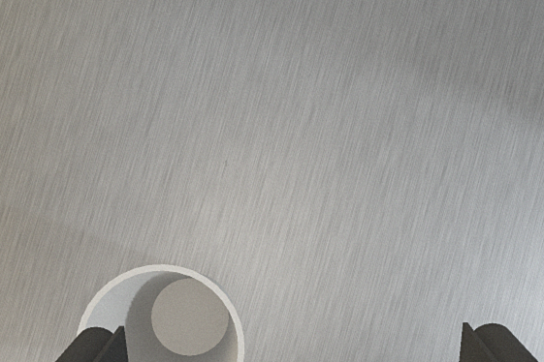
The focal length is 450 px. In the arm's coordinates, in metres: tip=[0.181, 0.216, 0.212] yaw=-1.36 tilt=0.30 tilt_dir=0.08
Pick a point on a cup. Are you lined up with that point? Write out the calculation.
Cup: at (172, 343)
Spot straight below the gripper: (280, 282)
Error right in the image ≈ -0.070 m
Error up in the image ≈ -0.037 m
Image right, in the arm's axes = (cos(yaw), sin(yaw)) = (cos(-1.36), sin(-1.36)) = (0.209, -0.978)
Image up, in the arm's axes = (-sin(yaw), cos(yaw)) = (0.978, 0.209)
Move = error right · image right + error up · image up = -0.070 · (0.209, -0.978) + (-0.037) · (0.978, 0.209) = (-0.051, 0.061) m
Target = tip + move = (0.181, 0.216) + (-0.051, 0.061) = (0.130, 0.277) m
Length of the move = √((-0.051)² + 0.061²) = 0.080 m
Lined up (within 0.02 m)? 0.080 ≥ 0.02, so no
